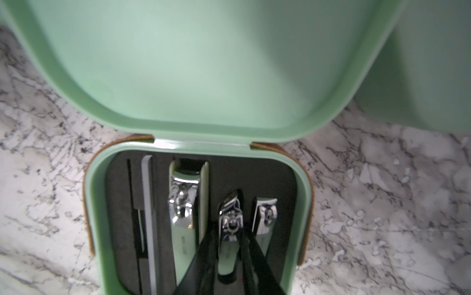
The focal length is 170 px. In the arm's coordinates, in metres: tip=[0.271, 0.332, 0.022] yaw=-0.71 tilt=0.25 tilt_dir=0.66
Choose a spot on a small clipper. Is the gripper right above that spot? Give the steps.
Small clipper: pixel (265, 219)
Going straight down, the gripper lands at: (230, 223)
Error right in the image ≈ 0.017 m
Error up in the image ≈ 0.015 m
Image right, in the arm's axes = (cos(yaw), sin(yaw)) = (cos(-0.71), sin(-0.71)) = (0.758, -0.652)
Image up, in the arm's axes = (-sin(yaw), cos(yaw)) = (0.652, 0.758)
Move = error right × image right + error up × image up = 0.017 × (0.758, -0.652) + 0.015 × (0.652, 0.758) = (0.023, 0.000) m
Target = tip + move = (0.271, 0.332) + (0.023, 0.000) = (0.294, 0.332) m
Distance to move = √(0.023² + 0.000²) = 0.023 m
Lined up (within 0.02 m)? 0.023 ≥ 0.02, so no
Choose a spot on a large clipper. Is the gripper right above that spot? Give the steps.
Large clipper: pixel (184, 217)
Going straight down, the gripper lands at: (230, 223)
Error right in the image ≈ -0.024 m
Error up in the image ≈ 0.020 m
Image right, in the arm's axes = (cos(yaw), sin(yaw)) = (cos(-0.71), sin(-0.71)) = (0.758, -0.652)
Image up, in the arm's axes = (-sin(yaw), cos(yaw)) = (0.652, 0.758)
Move = error right × image right + error up × image up = -0.024 × (0.758, -0.652) + 0.020 × (0.652, 0.758) = (-0.005, 0.031) m
Target = tip + move = (0.271, 0.332) + (-0.005, 0.031) = (0.266, 0.363) m
Distance to move = √((-0.005)² + 0.031²) = 0.031 m
Lined up (within 0.02 m)? 0.031 ≥ 0.02, so no
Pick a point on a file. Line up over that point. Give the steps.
File: pixel (149, 217)
Going straight down, the gripper lands at: (230, 223)
Error right in the image ≈ -0.044 m
Error up in the image ≈ 0.016 m
Image right, in the arm's axes = (cos(yaw), sin(yaw)) = (cos(-0.71), sin(-0.71)) = (0.758, -0.652)
Image up, in the arm's axes = (-sin(yaw), cos(yaw)) = (0.652, 0.758)
Move = error right × image right + error up × image up = -0.044 × (0.758, -0.652) + 0.016 × (0.652, 0.758) = (-0.023, 0.041) m
Target = tip + move = (0.271, 0.332) + (-0.023, 0.041) = (0.248, 0.373) m
Distance to move = √((-0.023)² + 0.041²) = 0.047 m
Lined up before the move (within 0.02 m)? 0.047 ≥ 0.02, so no
